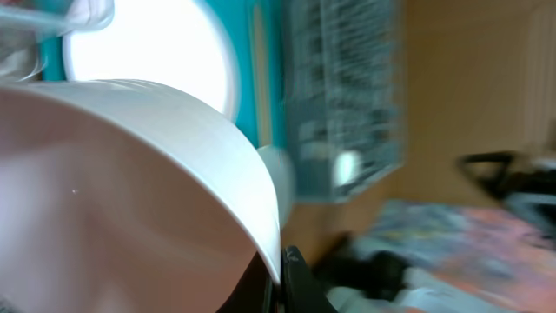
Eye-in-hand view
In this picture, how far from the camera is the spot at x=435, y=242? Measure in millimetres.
1015 millimetres

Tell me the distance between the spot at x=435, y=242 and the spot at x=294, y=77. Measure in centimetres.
90.0 centimetres

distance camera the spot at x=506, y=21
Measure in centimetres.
80.5 centimetres

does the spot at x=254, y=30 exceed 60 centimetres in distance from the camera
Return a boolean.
false

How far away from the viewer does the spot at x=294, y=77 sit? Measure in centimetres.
44.3 centimetres

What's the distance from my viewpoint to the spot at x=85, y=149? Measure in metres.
0.119 metres

